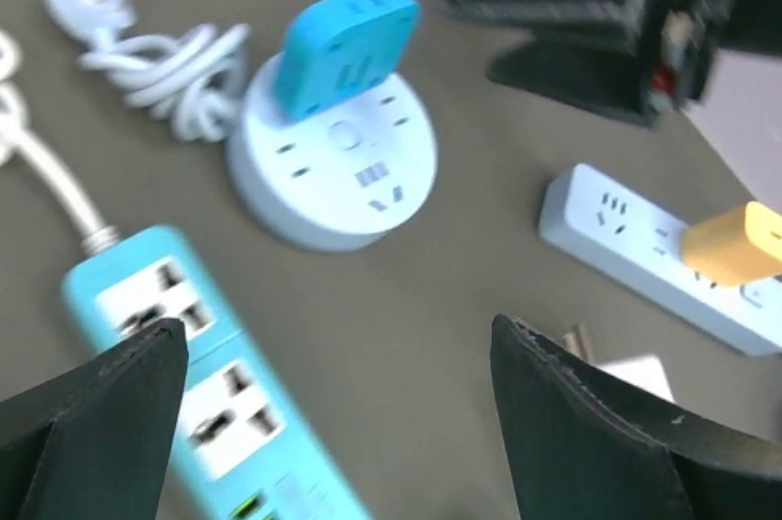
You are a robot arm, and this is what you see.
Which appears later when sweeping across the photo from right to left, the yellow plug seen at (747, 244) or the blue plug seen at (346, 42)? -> the blue plug
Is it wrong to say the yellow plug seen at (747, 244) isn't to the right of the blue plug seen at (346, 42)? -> yes
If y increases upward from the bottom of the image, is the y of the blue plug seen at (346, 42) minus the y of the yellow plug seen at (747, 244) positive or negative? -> positive
